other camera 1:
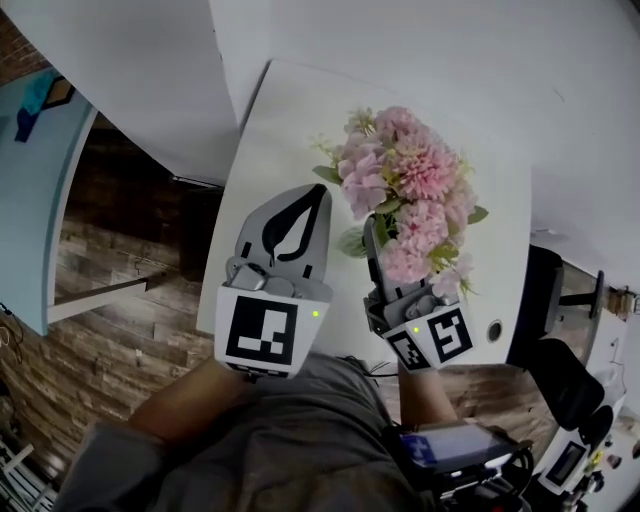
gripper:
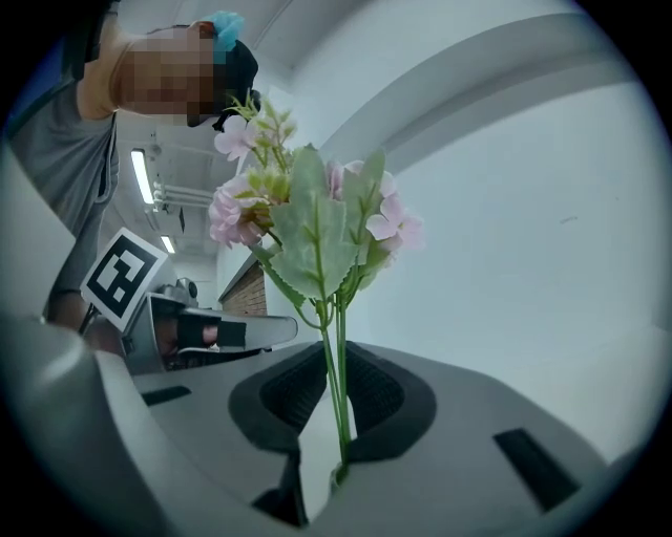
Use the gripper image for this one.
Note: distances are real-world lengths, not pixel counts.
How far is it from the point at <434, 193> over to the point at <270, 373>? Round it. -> ~45 cm
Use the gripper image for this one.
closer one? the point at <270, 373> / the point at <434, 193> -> The point at <270, 373>
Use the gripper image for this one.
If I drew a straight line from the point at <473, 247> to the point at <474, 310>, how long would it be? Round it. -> ~13 cm
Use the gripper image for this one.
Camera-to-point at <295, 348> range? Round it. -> ~9 cm
